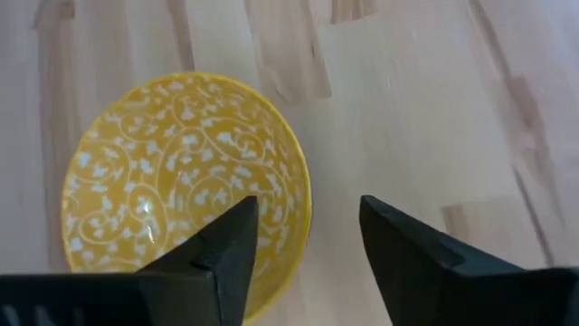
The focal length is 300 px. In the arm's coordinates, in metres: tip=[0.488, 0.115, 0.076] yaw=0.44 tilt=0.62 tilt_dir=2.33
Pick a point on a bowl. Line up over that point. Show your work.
Bowl: at (190, 146)
Spot straight below the gripper: (329, 222)
Error right in the image: about -0.082 m
Error up in the image: about 0.045 m
Image right, in the arm's axes = (cos(yaw), sin(yaw)) = (cos(0.44), sin(0.44)) = (0.905, 0.426)
Image up, in the arm's axes = (-sin(yaw), cos(yaw)) = (-0.426, 0.905)
Move = error right * image right + error up * image up = -0.082 * (0.905, 0.426) + 0.045 * (-0.426, 0.905) = (-0.093, 0.006) m
Target = tip + move = (0.488, 0.115) + (-0.093, 0.006) = (0.395, 0.121) m
Length of the move = sqrt((-0.093)^2 + 0.006^2) = 0.093 m
Lined up before the move (within 0.02 m)? 0.093 >= 0.02, so no
